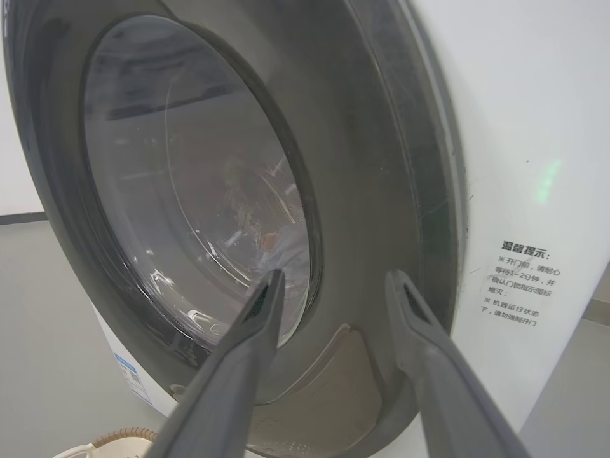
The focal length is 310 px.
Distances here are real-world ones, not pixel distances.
Between the spot at (564, 208) and the spot at (556, 170), the distance is 1.8 cm.
From where the picture was taken, the spot at (495, 78) is about 12.1 cm away.
The vector from the spot at (609, 417) to the spot at (53, 213) has a length of 94.4 cm.
Of the spot at (609, 417) and the spot at (428, 269), the one sitting further away is the spot at (609, 417).
The scene depth at the spot at (53, 213) is 34.4 cm.
Measured in 3D, the distance from the spot at (428, 269) to the spot at (560, 103) is 8.4 cm.
